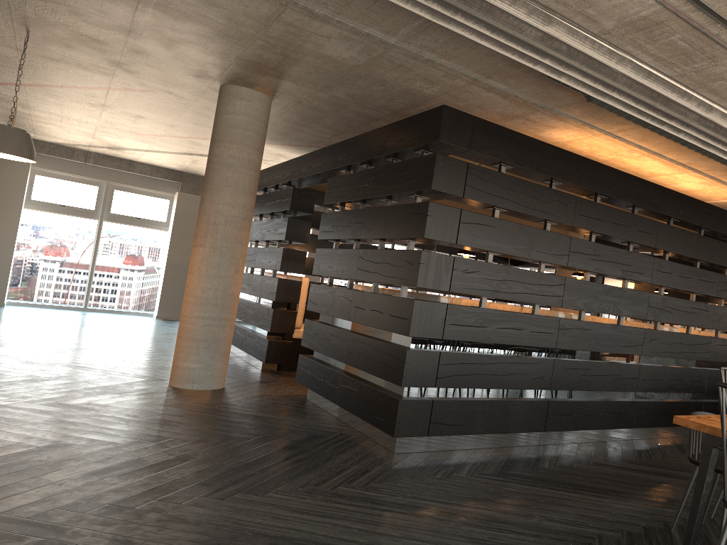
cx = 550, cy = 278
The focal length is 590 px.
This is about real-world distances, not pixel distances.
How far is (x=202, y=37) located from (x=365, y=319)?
8.79 feet

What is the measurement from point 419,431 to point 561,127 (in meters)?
3.24

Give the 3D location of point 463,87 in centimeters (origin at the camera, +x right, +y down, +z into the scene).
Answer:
(-78, -169, 521)

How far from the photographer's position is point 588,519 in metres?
3.68

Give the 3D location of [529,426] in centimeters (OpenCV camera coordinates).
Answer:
(-18, 134, 534)

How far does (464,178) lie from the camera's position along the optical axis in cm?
479

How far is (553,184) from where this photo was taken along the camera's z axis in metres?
5.54

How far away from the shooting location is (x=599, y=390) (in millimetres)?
5894

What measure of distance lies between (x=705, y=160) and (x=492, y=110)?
238 centimetres

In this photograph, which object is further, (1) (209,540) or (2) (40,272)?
(2) (40,272)

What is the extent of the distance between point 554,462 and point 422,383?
130 cm

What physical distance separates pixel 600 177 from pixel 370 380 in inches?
112

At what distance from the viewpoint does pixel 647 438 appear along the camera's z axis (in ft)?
21.3

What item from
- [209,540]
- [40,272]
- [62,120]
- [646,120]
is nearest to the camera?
[209,540]

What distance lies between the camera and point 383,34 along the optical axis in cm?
434

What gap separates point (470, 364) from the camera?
16.1 feet

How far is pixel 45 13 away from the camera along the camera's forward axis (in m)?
4.82

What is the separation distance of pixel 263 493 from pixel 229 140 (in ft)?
13.3

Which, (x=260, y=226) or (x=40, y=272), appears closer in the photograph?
(x=260, y=226)

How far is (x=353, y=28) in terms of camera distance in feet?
14.0

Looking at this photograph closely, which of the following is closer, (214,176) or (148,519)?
(148,519)

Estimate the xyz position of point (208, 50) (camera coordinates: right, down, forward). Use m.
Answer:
(-2.99, -1.99, 5.14)

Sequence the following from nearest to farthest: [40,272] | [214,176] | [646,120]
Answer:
[646,120]
[214,176]
[40,272]
